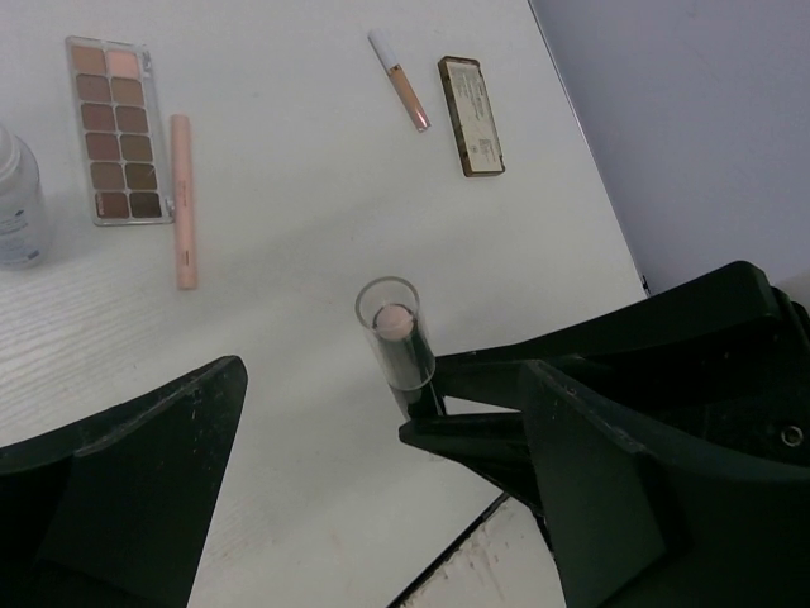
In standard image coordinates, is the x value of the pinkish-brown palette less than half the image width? yes
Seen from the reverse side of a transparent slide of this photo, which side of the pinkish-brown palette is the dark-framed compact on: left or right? left
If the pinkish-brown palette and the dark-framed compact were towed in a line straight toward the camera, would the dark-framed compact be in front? no
